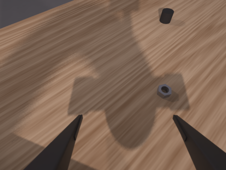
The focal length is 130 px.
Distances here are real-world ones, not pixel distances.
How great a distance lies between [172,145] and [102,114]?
3.34 inches

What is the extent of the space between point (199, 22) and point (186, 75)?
0.15 m

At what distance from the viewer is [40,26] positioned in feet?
0.85

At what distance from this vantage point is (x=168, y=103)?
0.17m

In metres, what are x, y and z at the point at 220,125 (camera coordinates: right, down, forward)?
(0.126, 0.047, 0.157)

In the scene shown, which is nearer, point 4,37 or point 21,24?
point 4,37

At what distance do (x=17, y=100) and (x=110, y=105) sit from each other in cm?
12.0

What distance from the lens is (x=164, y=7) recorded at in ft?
1.00

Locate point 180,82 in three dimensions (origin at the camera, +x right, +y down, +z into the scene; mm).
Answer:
(96, -4, 190)

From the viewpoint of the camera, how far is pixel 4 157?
5.39 inches

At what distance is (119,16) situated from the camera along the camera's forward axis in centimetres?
28.1

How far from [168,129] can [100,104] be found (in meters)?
0.09

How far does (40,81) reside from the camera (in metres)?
0.19

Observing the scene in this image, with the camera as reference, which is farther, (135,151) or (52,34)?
(52,34)

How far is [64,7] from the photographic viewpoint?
302mm

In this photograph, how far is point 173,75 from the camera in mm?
196

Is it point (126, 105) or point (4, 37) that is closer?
point (126, 105)
